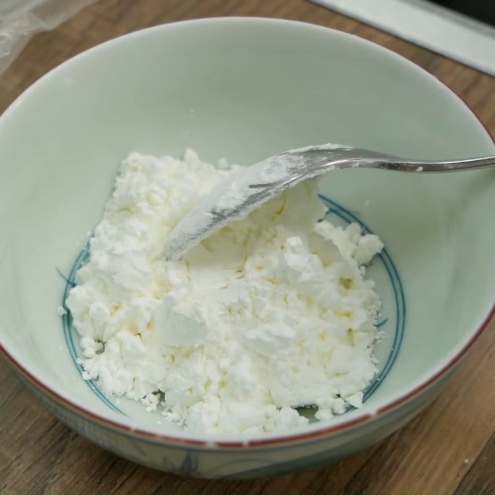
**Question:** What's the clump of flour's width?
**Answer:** 3.2 inches

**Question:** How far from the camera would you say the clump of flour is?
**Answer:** 11.5 inches

